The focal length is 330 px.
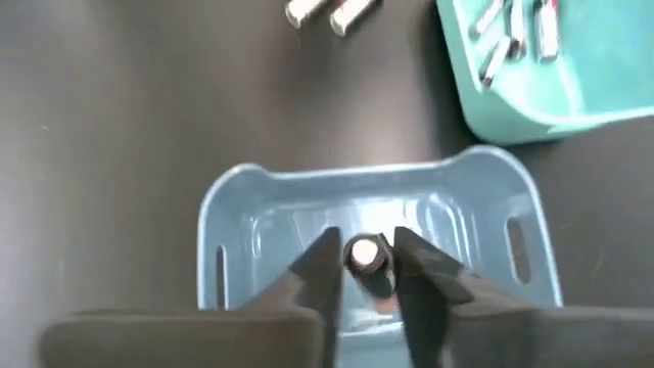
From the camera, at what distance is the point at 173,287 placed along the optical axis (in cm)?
19.6

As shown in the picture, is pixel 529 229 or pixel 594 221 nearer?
pixel 529 229

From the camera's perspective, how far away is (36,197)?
0.683 feet

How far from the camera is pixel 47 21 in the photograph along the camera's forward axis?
23.9 centimetres

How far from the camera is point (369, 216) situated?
8.02 inches

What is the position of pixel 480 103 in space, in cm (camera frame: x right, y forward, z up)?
(8.6, 19.0, 4.7)

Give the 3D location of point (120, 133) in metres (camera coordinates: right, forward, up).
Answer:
(-0.141, 0.219, 0.035)

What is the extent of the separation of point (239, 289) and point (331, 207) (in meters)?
0.071

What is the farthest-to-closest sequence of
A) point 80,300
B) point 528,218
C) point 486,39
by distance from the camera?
point 486,39 → point 80,300 → point 528,218

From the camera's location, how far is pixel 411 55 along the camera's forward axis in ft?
0.781

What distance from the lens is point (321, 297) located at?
6.5 centimetres

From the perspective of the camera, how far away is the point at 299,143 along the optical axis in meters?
0.219

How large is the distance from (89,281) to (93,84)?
5.25 inches

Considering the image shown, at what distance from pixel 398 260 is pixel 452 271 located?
0.021 meters

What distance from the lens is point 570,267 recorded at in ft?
0.671

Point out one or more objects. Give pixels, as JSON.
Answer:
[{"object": "small battery", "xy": [365, 259]}]

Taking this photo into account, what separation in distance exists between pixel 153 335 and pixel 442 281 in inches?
2.12

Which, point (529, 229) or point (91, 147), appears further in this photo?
point (91, 147)
